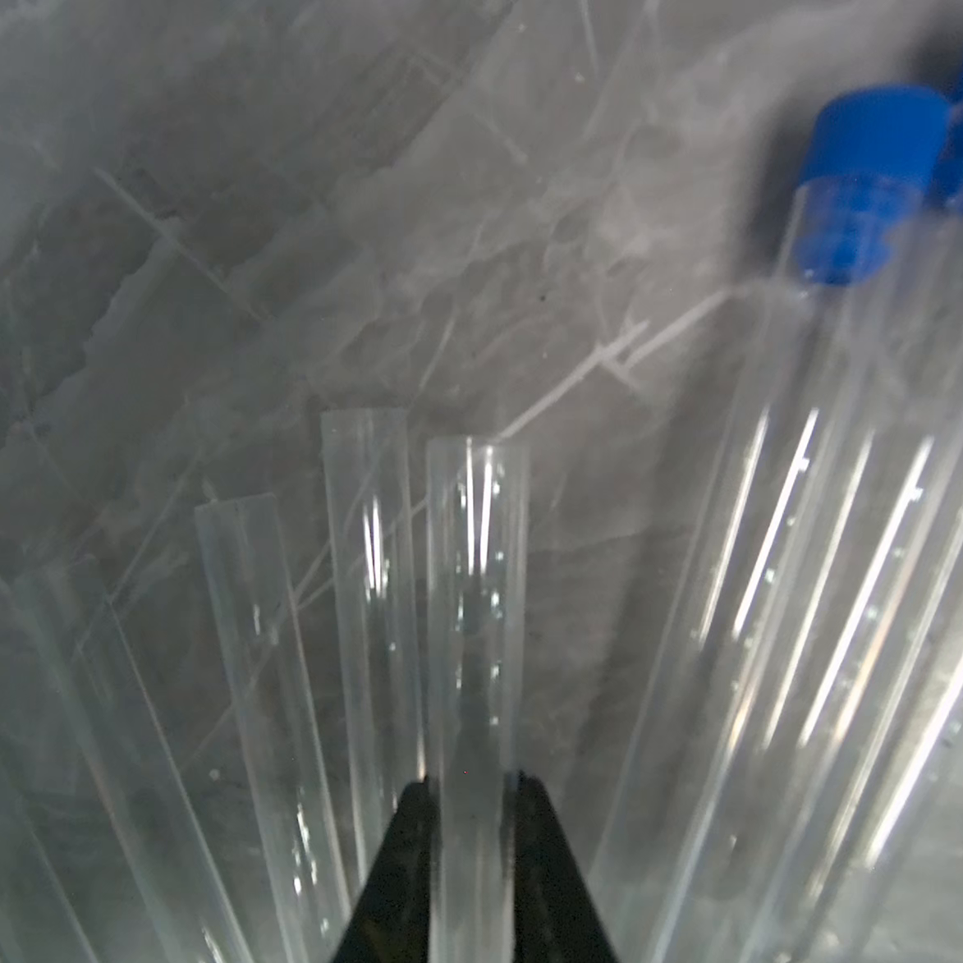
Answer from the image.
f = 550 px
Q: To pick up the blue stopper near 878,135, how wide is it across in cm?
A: 1.6 cm
